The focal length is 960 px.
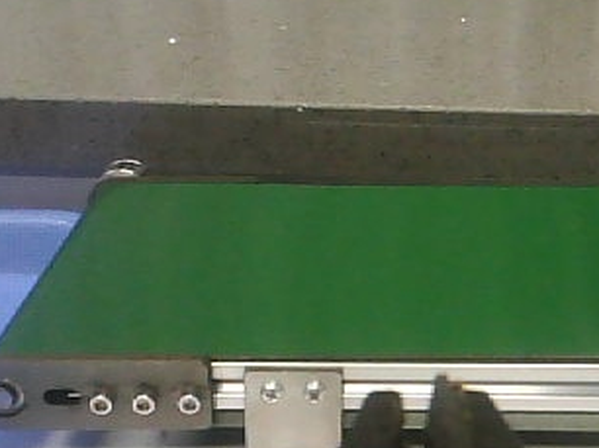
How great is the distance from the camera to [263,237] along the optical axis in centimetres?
41.9

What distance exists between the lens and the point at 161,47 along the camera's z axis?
23.60 inches

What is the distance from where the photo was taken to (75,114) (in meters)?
0.51

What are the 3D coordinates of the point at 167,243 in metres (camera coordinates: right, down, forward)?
(-0.055, 0.008, 0.416)

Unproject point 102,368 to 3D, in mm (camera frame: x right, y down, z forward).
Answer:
(-65, 49, 333)

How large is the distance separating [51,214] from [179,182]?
9.8cm

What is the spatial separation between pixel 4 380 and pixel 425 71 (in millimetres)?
310

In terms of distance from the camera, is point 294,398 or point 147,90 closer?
point 294,398

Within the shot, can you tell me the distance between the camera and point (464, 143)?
50.1 centimetres

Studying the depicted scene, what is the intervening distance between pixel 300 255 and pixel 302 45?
236 mm

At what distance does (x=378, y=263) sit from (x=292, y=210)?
6.4 cm

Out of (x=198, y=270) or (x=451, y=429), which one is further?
(x=198, y=270)

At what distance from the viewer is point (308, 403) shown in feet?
1.09

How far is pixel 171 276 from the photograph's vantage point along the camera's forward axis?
1.277 feet

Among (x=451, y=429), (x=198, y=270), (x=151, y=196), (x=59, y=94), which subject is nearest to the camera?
(x=451, y=429)

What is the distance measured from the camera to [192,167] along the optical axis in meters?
0.52

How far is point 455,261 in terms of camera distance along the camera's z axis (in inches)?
15.47

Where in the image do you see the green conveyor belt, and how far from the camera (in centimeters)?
(588, 274), 37.8 centimeters
